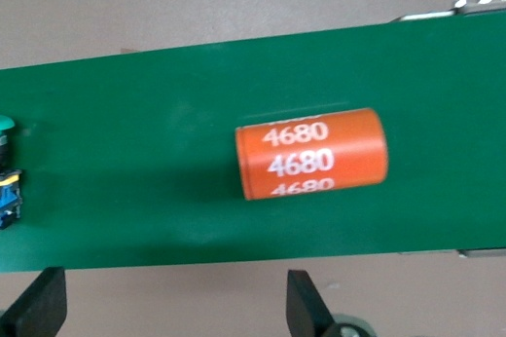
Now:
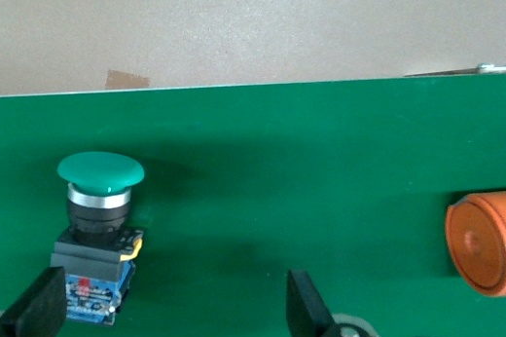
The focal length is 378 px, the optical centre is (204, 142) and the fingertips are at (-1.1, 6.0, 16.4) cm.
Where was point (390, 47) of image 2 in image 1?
[347, 13]
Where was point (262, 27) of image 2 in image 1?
[240, 5]
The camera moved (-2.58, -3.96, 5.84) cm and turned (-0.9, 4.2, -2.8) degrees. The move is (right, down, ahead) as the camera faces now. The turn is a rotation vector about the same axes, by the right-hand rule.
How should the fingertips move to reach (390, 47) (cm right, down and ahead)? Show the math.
In image 1: (347, 13)
Lens distortion: small
Corrected for the turn = (347, 13) rotated by (0.9, -4.2, 2.8) degrees = (323, 16)
Disparity in x = 323 - 390 = -67 px
Pixels from centre = 323 - 204 = 119 px
Depth = (focal length · move right - pixels from centre · move ahead) / disparity = (378 · (-2.58) - 119 · 5.84) / (-67) = (-975.24 - 694.96) / (-67) = -1670.2 / (-67) = 24.9 cm
Right of the camera ≈ 12.4 cm
Down from the camera ≈ -6.3 cm
From the fingertips = (right, down, depth) - fingertips = (12.4, -6.3, 24.9) - (-1.1, 6.0, 16.4) = (13.5, -12.3, 8.5) cm
Between the fingers? no
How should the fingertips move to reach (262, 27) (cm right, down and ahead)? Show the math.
In image 1: (240, 5)
Lens distortion: small
Corrected for the turn = (240, 5) rotated by (0.9, -4.2, 2.8) degrees = (219, 0)
Disparity in x = 219 - 262 = -43 px
Pixels from centre = 219 - 204 = 15 px
Depth = (focal length · move right - pixels from centre · move ahead) / disparity = (378 · (-2.58) - 15 · 5.84) / (-43) = (-975.24 - 87.6) / (-43) = -1062.84 / (-43) = 24.7 cm
Right of the camera = (x - centre x) · depth / focal length = (262 - 204) · 24.7 / 378 = 3.8 cm
Down from the camera = (y - centre y) · depth / focal length = (27 - 142) · 24.7 / 378 = -7.5 cm
From the fingertips = (right, down, depth) - fingertips = (3.8, -7.5, 24.7) - (-1.1, 6.0, 16.4) = (4.9, -13.5, 8.3) cm
Between the fingers? no
